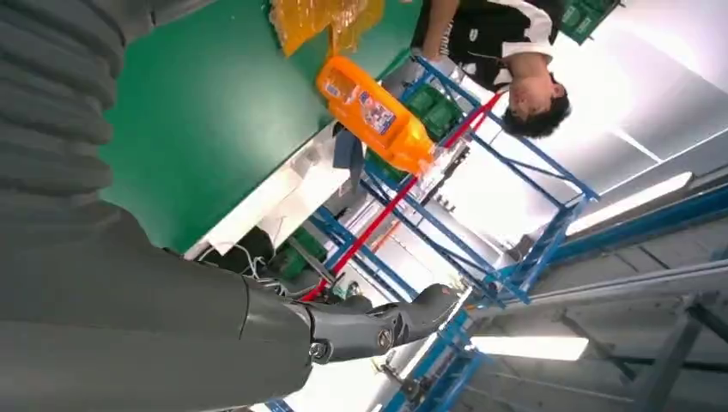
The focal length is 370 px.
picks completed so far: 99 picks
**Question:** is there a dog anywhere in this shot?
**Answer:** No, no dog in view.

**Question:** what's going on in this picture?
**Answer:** A dark robot arm or gripper reaches across a tilted workshop scene with a green tabletop, an orange bottle, blue metal racks and a dark-haired person in a black and white shirt.

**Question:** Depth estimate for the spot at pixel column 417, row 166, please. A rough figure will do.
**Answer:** That's 28 inches.

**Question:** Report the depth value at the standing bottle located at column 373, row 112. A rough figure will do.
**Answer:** It's roughly 27 inches from the lens.

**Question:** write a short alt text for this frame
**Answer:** Tilted wrist-camera view of an orange bottle on a green table, with a person and blue racks behind it.

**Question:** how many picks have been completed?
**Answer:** 99 picks

